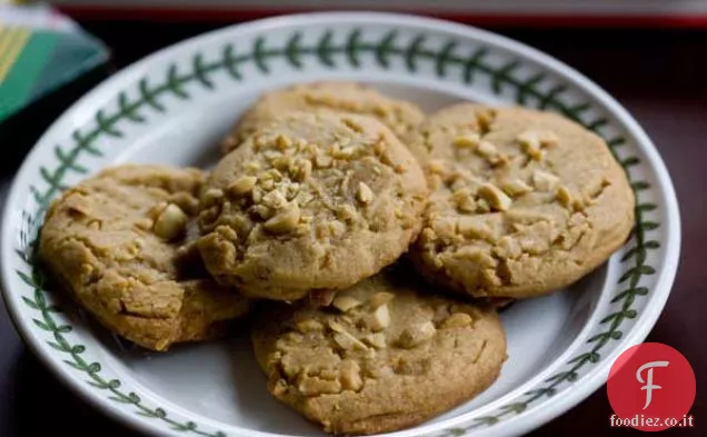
viewer distance to the peanut butter cookie at (379, 356)	41.9 cm
the golden brown cookie at (310, 206) observed depth	43.0 cm
range the peanut piece at (537, 138) to the peanut butter cookie at (379, 356)	9.9 cm
d(the golden brown cookie at (310, 206), the stack of cookies at (347, 247))	2.0 cm
the surface at (521, 7) compared to the peanut piece at (537, 138), nearer	the peanut piece at (537, 138)
measured distance the surface at (646, 20) to the surface at (521, 7)	5.3 cm
depth at the stack of cookies at (347, 247)	41.9 cm
the surface at (211, 122) to the surface at (603, 297) straight line	16.5 cm
